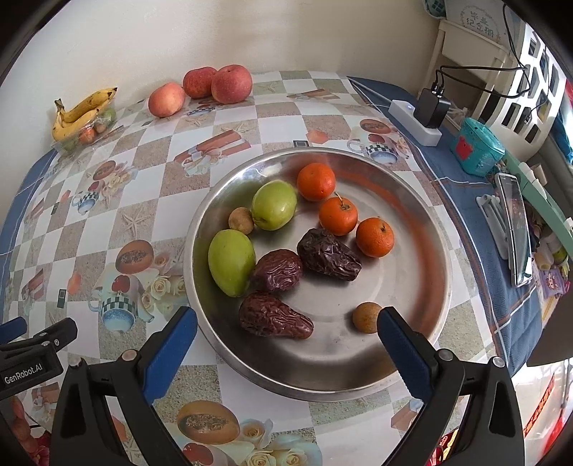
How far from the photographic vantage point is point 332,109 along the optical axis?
0.982 feet

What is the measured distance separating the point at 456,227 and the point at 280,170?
0.223 meters

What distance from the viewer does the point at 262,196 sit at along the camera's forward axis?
0.610ft

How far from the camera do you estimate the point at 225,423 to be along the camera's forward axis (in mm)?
124

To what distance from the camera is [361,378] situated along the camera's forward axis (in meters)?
0.130

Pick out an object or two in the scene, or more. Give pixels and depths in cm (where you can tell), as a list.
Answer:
- teal box [478,146]
- phone [516,229]
- round steel plate [422,287]: 17.2 cm

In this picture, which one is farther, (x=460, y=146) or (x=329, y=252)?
(x=460, y=146)

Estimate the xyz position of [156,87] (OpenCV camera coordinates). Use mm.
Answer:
(-316, -389, 361)

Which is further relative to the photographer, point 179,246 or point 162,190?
point 162,190

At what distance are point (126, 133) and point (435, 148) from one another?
56.9 cm

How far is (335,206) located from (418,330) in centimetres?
12.8

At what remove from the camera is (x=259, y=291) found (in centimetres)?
15.3

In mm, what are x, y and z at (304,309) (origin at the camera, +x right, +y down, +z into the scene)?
(15, 51, 174)

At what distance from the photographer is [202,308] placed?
14.1cm

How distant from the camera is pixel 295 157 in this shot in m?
0.217

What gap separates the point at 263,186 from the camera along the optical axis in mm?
193

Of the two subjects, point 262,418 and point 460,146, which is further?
point 460,146

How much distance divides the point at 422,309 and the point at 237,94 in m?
0.398
